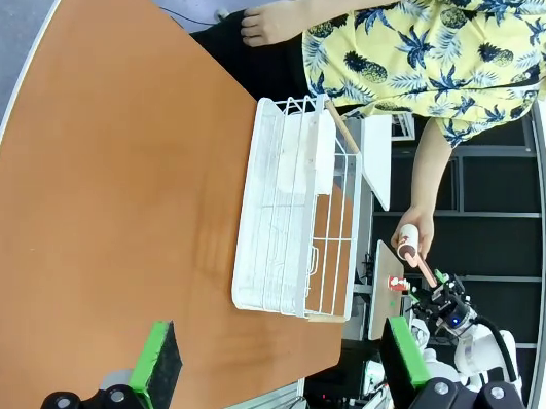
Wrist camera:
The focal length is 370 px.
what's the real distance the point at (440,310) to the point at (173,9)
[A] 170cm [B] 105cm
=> [A]
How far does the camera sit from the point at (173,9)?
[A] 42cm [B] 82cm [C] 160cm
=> [C]
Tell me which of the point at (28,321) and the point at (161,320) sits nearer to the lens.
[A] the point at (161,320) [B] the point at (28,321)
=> [B]
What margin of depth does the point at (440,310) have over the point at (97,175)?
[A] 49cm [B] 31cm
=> [A]
